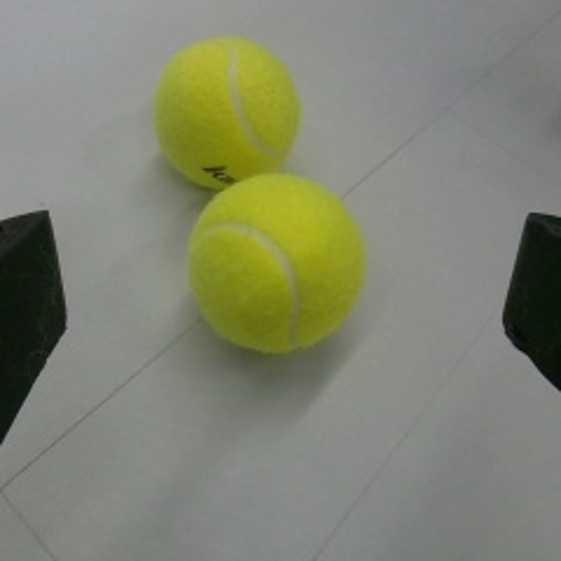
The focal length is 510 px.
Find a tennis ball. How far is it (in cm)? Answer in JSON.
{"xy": [225, 94], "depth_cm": 20.2}
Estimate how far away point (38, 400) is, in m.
0.187
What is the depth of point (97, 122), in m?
0.264
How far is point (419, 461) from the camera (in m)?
0.196
